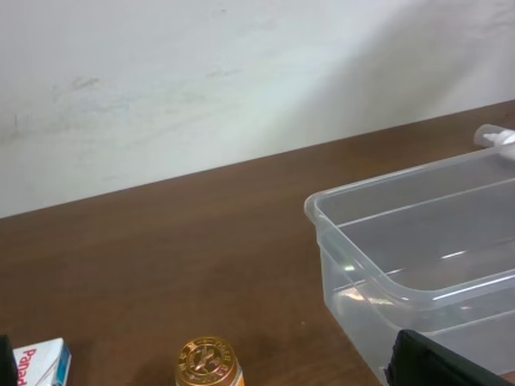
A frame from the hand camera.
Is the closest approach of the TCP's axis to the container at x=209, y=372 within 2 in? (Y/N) N
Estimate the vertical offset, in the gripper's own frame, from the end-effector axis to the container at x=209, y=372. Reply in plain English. Shift 4.6 in down.
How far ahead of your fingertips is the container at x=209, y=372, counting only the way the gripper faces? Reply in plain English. Roughly 3.9 in ahead of the tips.
